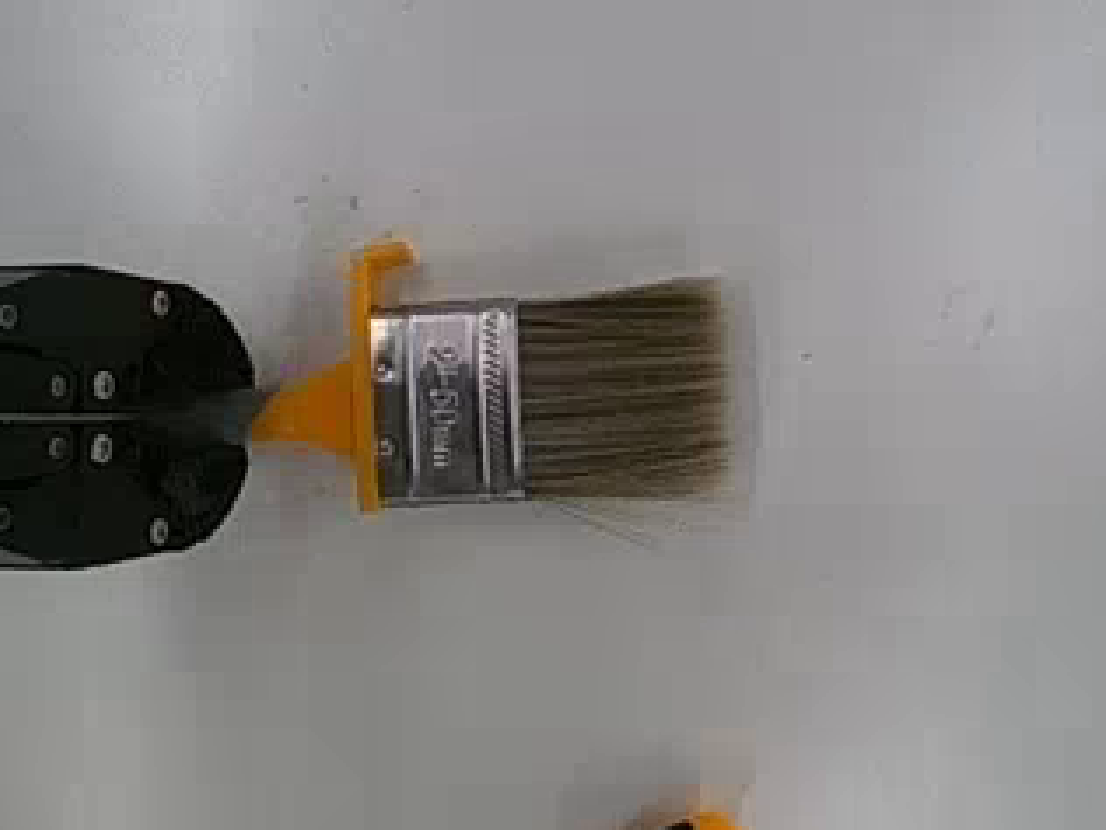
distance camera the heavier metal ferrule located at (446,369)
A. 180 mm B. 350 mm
A
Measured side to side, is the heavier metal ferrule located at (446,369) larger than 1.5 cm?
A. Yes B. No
A
